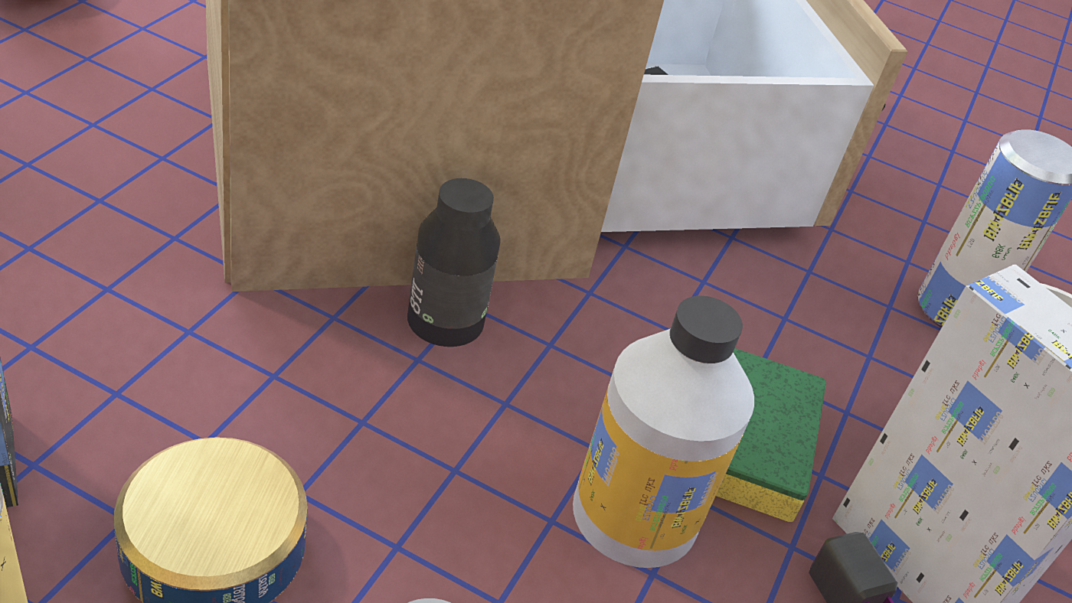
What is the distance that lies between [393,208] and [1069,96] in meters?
0.696

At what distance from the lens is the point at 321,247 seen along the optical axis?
0.663m

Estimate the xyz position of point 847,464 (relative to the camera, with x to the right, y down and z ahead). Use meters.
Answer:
(0.178, 0.094, 0.652)

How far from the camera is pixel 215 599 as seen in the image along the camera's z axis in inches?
19.55

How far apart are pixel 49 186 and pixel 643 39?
1.244 feet

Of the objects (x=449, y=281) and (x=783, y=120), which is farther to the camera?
(x=783, y=120)

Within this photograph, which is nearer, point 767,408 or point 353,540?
point 353,540

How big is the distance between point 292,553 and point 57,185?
0.330 meters

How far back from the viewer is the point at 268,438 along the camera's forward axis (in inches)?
23.41

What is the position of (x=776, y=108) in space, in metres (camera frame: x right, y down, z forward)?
(0.150, -0.120, 0.708)

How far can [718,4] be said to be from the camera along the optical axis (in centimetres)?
88.8

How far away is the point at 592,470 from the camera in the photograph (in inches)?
22.11

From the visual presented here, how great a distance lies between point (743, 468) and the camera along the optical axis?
1.973ft

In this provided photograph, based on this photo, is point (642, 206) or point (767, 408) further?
point (642, 206)

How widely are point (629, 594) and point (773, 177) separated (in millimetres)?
313

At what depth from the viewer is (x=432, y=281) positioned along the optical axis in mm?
636

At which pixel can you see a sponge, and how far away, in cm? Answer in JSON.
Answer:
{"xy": [776, 439], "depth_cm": 62.1}

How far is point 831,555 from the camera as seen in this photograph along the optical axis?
56.7cm
